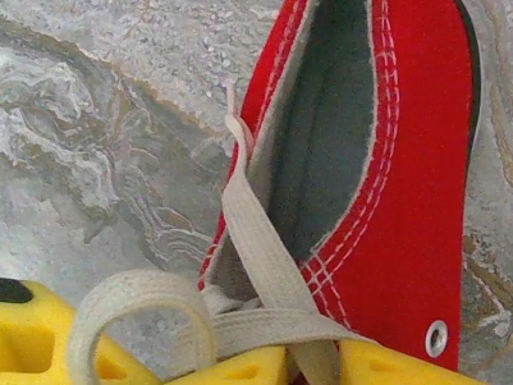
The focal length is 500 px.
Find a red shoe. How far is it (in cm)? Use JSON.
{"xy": [361, 104], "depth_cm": 10.4}
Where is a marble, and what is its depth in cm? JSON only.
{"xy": [82, 10], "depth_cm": 22.0}
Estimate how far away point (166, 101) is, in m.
0.197
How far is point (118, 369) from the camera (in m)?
0.092
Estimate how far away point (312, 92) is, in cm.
11.2
